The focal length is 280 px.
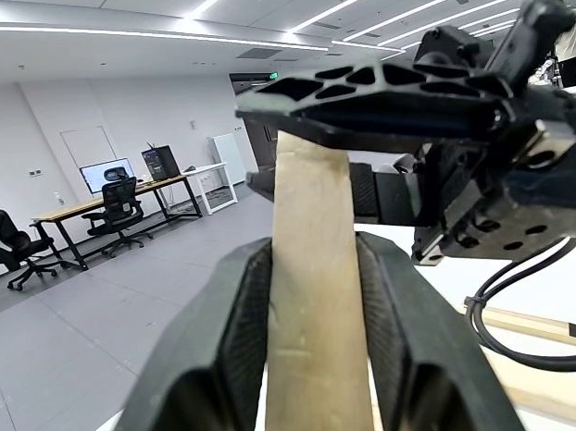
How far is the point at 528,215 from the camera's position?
0.11m

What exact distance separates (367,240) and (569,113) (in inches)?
3.75

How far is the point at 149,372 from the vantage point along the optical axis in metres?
0.05

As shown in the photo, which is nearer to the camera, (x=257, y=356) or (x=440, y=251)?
(x=257, y=356)

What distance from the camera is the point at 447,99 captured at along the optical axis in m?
0.09

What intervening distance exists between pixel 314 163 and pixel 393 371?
69mm

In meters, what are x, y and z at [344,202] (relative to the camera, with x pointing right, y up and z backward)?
(0.019, 0.004, -0.093)

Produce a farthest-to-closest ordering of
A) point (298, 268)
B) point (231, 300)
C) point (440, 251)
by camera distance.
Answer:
point (440, 251) → point (298, 268) → point (231, 300)

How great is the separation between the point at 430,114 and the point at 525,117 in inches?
1.40

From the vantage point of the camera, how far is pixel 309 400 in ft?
0.24

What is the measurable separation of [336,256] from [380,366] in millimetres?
33

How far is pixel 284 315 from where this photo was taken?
3.19 inches

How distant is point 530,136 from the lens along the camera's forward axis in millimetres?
94

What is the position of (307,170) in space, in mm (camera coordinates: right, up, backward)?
(7, 16, -99)

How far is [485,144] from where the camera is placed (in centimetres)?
9.7

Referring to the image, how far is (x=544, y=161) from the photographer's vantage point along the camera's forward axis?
0.322 feet

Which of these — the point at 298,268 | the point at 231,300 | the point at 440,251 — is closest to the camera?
the point at 231,300

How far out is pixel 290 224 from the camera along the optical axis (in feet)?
0.30

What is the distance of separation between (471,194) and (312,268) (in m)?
0.08

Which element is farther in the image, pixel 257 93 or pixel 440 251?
pixel 440 251

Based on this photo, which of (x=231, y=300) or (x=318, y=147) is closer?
(x=231, y=300)

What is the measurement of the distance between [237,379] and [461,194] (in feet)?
0.39

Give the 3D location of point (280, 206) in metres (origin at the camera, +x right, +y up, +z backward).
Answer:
(-0.002, 0.003, -0.093)
